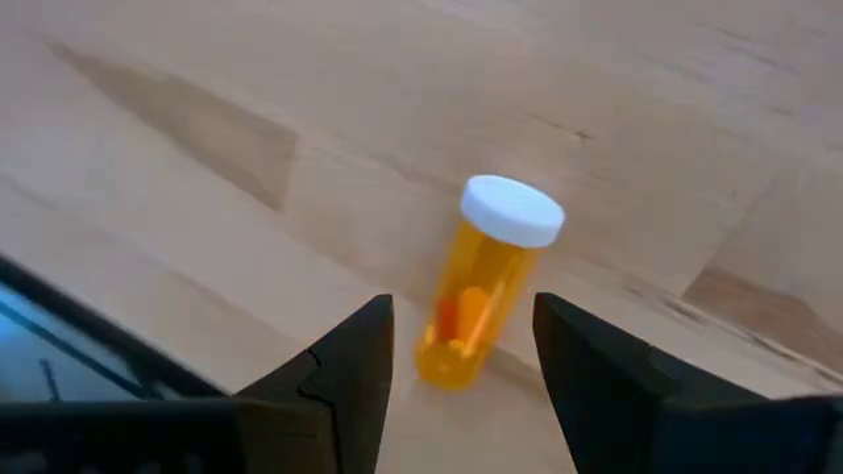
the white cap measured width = 27 mm.
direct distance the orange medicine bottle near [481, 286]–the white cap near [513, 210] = 27 mm.
